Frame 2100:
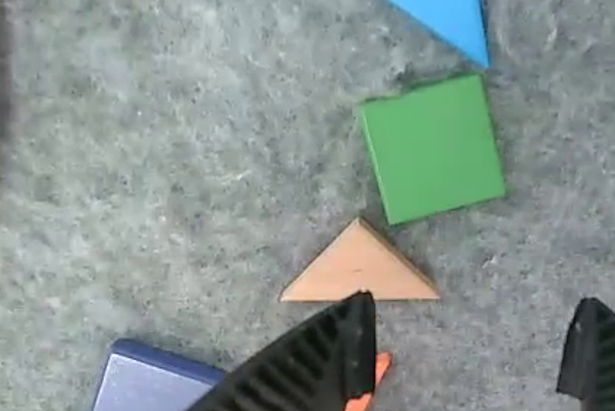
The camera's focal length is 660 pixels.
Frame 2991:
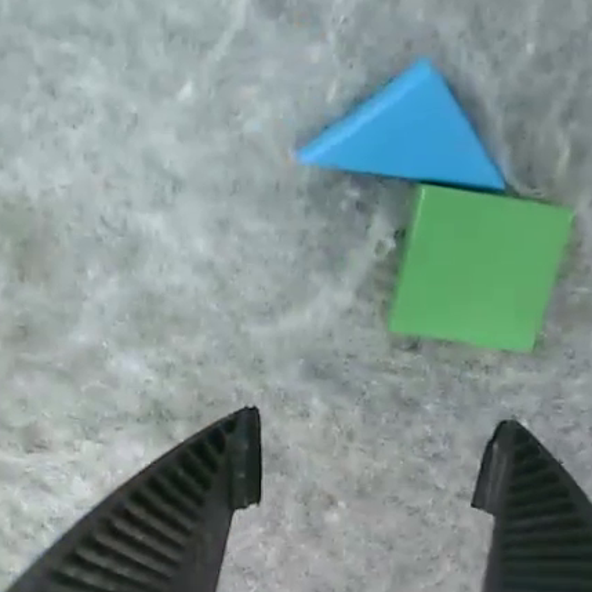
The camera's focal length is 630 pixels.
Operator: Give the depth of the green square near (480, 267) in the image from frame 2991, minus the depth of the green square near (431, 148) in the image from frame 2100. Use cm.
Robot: -4
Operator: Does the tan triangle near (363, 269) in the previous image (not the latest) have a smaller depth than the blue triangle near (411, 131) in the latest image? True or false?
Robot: false
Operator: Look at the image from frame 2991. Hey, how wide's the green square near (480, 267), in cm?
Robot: 4
